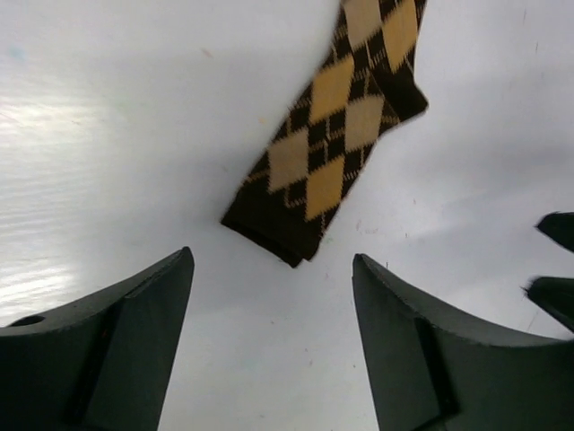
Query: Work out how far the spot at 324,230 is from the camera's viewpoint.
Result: Approximately 0.277 m.
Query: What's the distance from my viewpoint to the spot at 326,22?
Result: Approximately 0.255 m.
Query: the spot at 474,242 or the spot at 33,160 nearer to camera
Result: The spot at 33,160.
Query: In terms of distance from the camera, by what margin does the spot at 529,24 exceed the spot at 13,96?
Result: Approximately 0.149 m.
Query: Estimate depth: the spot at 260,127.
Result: Approximately 0.249 m.
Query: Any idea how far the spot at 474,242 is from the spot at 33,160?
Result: Approximately 0.379 m.
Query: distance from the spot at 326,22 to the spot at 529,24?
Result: Approximately 0.229 m.
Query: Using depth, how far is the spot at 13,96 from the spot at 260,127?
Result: Approximately 0.143 m.
